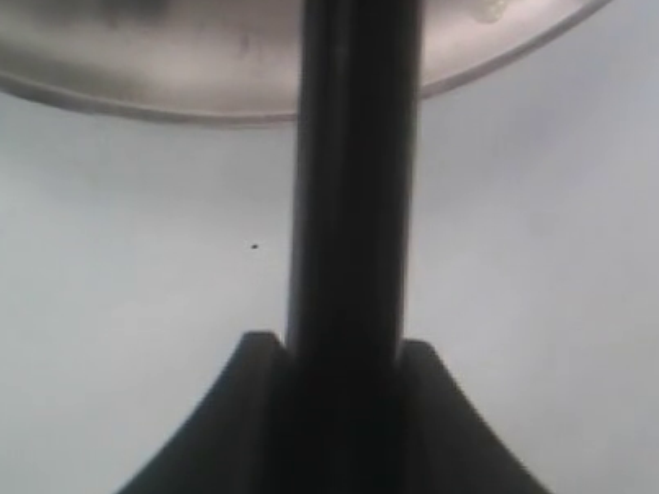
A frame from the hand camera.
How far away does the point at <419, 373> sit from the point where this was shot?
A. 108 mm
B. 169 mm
A. 108 mm
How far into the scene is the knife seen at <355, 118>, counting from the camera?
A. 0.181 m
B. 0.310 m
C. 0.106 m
C. 0.106 m
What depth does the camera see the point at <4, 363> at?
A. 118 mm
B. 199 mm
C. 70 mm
B. 199 mm
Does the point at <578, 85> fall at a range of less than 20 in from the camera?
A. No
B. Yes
B. Yes
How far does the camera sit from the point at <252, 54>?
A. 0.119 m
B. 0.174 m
B. 0.174 m
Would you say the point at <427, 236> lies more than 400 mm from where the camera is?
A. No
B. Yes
A. No
